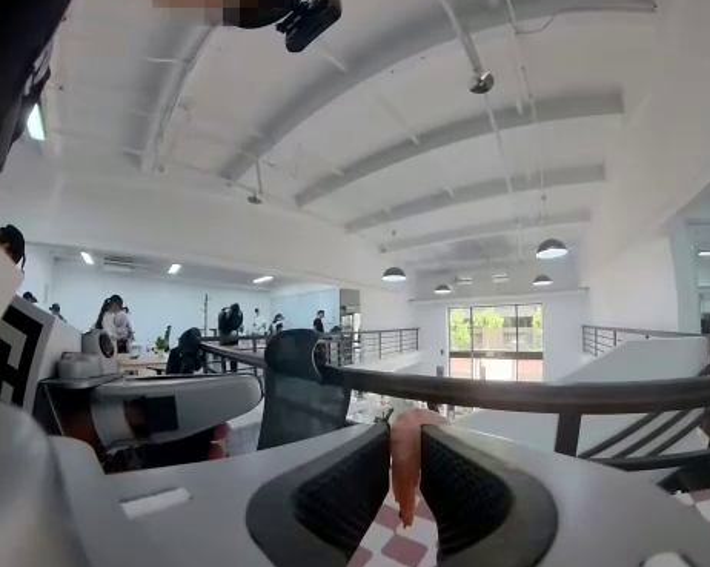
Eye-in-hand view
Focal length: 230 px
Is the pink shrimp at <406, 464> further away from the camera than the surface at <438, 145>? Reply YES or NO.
NO
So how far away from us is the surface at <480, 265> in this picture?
518.5 centimeters
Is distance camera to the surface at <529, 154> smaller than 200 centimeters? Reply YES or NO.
NO
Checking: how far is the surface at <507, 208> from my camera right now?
393.2 centimeters
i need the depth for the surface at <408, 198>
450.1 centimeters
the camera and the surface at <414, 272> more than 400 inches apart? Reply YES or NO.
NO
